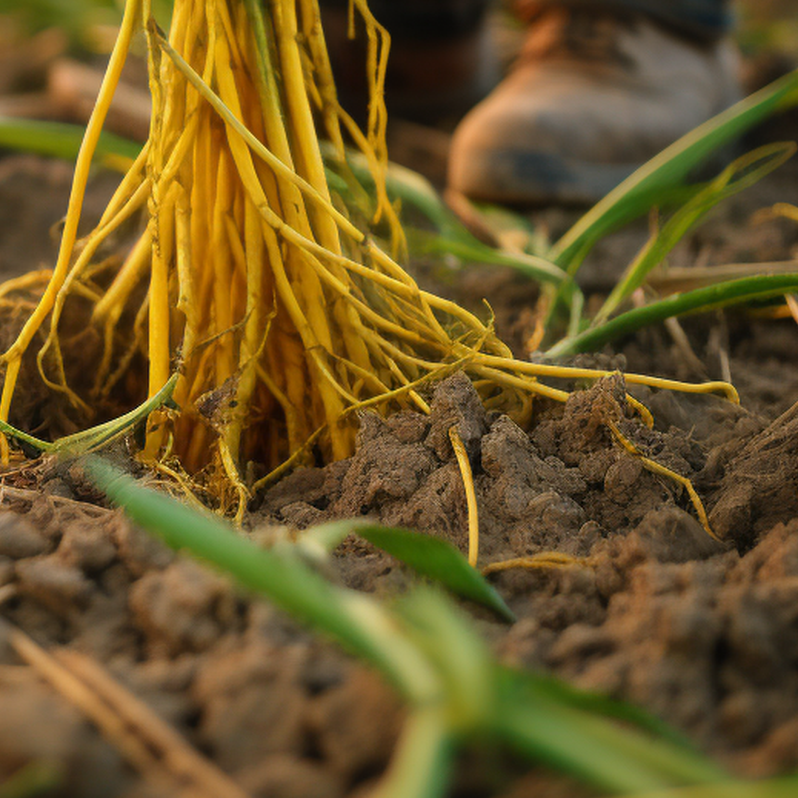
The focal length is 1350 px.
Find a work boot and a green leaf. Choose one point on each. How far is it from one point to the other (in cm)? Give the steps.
Work boot: pixel (586, 109), depth ≈ 89.7 cm
Green leaf: pixel (732, 299), depth ≈ 65.8 cm
Difference across the image ≈ 11.9 cm
Depth difference = 89.7 − 65.8 = 23.9 cm
Total distance = √(difference across the image² + depth difference²) = √(11.9² + 23.9²) = 26.7 cm
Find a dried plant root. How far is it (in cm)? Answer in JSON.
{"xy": [248, 234], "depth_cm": 61.8}
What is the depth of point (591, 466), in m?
0.603
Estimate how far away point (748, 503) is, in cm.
57.3
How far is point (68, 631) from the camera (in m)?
0.507
